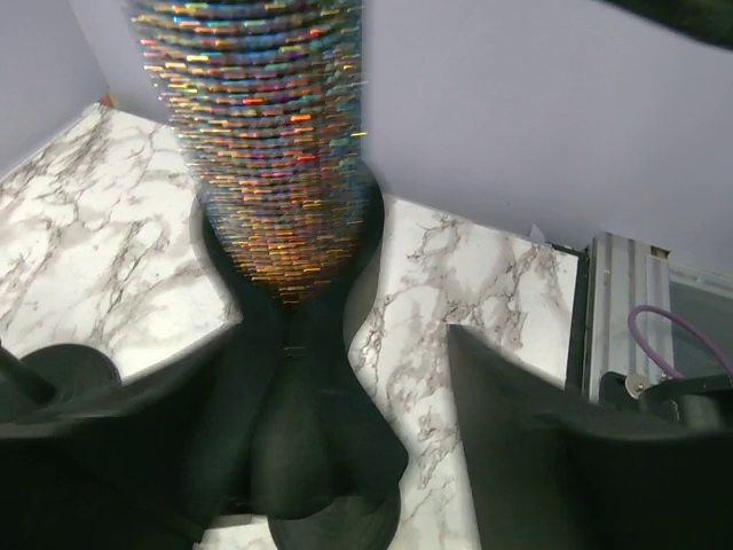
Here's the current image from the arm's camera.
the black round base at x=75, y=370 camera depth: 16 inches
